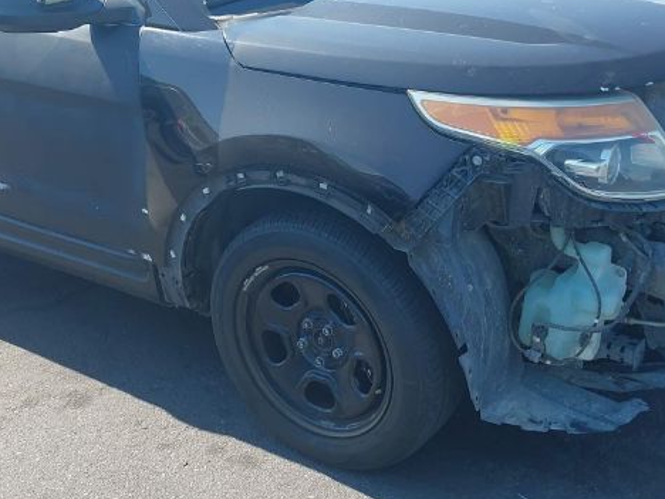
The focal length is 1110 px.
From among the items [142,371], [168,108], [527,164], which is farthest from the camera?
[142,371]

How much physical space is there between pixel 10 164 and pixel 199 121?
1019 mm

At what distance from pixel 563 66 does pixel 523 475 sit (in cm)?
129

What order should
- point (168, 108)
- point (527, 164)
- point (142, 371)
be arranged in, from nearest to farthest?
point (527, 164) < point (168, 108) < point (142, 371)

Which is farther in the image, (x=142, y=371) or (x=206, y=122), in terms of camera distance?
(x=142, y=371)

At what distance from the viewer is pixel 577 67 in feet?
9.82

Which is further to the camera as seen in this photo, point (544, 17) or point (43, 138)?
point (43, 138)

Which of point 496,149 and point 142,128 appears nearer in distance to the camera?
point 496,149

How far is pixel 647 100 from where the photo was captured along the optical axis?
120 inches

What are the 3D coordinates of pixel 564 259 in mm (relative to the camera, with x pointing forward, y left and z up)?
(3103, -641, -26)

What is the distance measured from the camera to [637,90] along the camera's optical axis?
9.91 feet

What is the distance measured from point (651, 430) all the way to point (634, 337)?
577 mm

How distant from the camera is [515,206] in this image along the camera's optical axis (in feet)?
9.82

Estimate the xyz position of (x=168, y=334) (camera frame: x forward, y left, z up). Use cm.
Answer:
(456, 68, -35)

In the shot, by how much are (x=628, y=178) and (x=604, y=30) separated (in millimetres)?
473

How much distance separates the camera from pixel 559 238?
3068 millimetres

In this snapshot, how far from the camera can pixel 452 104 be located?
299 cm

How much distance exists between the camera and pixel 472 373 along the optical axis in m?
3.10

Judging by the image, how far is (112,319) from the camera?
4.73m

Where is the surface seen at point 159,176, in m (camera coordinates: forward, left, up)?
(3.58, 0.56, 0.24)

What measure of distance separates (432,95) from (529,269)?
57 cm

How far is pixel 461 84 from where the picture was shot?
3002 millimetres

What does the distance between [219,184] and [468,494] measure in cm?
121
